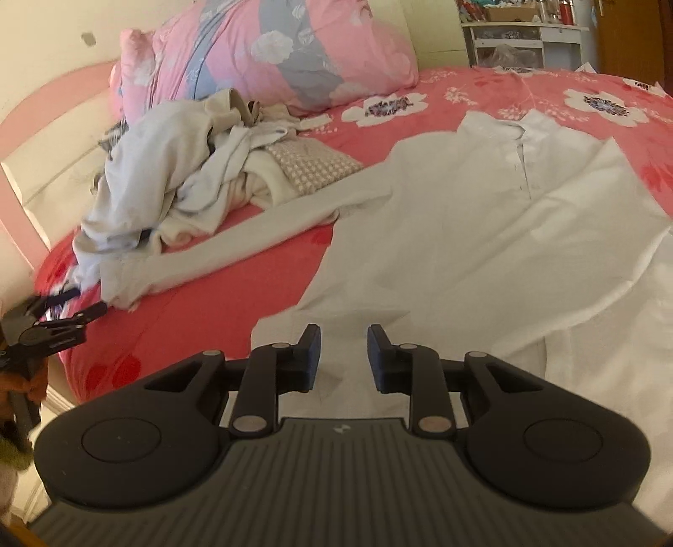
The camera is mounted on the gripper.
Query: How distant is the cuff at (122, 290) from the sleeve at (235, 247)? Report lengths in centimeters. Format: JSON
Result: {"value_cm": 19.3}
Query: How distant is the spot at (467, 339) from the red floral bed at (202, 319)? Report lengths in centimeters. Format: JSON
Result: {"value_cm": 25.7}
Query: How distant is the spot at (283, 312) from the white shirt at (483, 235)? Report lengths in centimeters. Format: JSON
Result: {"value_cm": 19.6}
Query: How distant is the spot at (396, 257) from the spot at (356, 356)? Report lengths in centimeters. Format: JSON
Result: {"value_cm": 11.7}
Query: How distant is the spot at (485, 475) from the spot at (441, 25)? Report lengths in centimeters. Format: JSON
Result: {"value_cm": 220.0}
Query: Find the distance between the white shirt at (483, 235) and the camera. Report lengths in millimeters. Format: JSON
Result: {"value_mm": 274}
